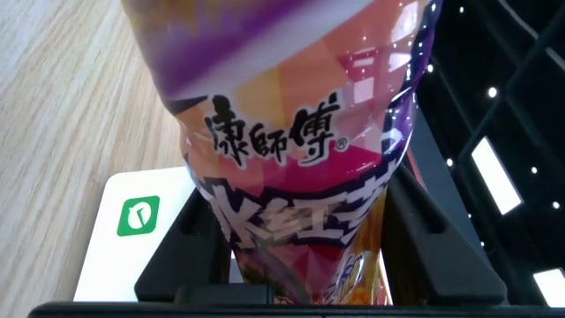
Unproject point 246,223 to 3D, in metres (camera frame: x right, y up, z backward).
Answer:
(-0.009, -0.016, -0.074)

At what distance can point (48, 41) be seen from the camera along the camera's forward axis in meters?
0.14

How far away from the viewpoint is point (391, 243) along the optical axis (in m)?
0.09

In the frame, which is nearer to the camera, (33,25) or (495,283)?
(495,283)

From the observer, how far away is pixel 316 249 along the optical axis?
0.08 metres

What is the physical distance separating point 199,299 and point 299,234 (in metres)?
0.03

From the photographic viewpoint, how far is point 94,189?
143 millimetres

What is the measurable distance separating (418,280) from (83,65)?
17.9 centimetres

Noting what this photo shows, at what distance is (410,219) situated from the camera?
0.09m

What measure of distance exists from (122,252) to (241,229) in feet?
0.21

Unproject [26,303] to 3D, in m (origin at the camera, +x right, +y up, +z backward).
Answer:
(-0.090, -0.051, -0.103)

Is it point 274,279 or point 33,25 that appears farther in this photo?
point 33,25

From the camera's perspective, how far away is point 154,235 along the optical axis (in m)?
0.12

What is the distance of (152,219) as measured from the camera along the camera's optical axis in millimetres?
119

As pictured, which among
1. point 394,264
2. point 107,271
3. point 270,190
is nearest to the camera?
point 270,190

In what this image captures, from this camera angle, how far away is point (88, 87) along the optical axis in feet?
0.51

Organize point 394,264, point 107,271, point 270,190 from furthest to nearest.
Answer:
point 107,271 > point 394,264 > point 270,190

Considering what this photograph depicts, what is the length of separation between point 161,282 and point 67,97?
0.12 metres

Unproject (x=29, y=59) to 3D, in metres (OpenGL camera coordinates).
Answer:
(-0.107, 0.042, -0.124)

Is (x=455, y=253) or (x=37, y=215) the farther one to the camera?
(x=37, y=215)

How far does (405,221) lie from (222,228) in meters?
0.05

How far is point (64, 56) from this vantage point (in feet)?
0.47

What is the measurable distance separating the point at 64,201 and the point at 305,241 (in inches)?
4.36
